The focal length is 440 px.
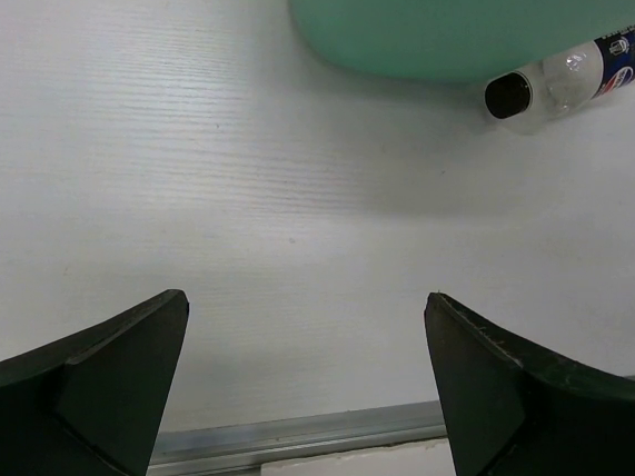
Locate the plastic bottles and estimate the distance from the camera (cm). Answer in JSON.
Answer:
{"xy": [578, 71], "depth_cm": 31.6}

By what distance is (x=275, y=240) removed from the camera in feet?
1.013

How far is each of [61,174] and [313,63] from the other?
0.591 feet

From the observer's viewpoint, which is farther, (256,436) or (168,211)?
(256,436)

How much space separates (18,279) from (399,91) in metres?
0.287

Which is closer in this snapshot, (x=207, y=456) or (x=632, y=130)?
(x=207, y=456)

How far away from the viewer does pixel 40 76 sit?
0.265 metres

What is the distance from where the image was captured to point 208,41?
0.951ft

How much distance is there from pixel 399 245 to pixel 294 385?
0.132m

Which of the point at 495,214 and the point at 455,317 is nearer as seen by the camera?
the point at 455,317

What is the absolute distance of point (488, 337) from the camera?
9.9cm

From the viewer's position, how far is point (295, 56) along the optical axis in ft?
1.004

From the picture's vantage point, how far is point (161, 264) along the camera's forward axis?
0.289 meters

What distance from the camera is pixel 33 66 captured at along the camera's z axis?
26.3cm

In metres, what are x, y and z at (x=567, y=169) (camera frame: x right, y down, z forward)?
(0.216, -0.059, 0.375)

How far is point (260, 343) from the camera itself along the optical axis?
1.015 ft

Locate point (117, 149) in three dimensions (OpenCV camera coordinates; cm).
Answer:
(-12.7, -5.6, 27.8)

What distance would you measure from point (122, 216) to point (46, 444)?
22.6 centimetres
